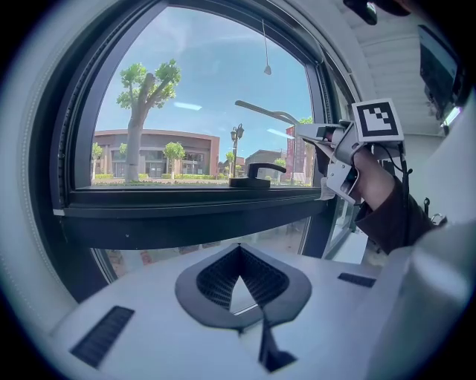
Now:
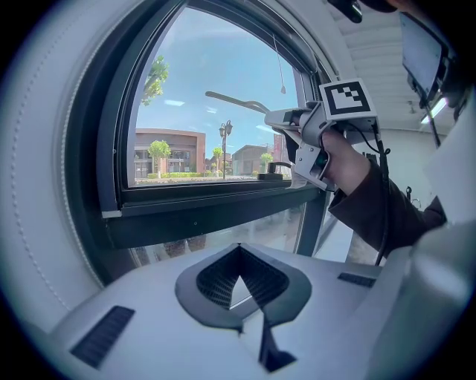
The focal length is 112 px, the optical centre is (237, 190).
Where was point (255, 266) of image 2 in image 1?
on the gripper
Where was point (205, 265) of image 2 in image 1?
on the gripper
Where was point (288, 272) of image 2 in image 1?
on the gripper
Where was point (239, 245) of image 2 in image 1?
on the gripper
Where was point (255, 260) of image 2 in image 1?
on the gripper
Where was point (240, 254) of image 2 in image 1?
on the gripper
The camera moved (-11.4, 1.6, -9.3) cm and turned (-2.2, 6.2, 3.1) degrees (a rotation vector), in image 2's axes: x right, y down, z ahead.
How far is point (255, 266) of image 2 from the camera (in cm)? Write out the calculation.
In image 1: it moves with the camera, so can't triangulate
Estimated depth ≈ 8.1 cm
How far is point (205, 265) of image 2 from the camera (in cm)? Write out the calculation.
In image 1: it moves with the camera, so can't triangulate
Estimated depth ≈ 6.8 cm
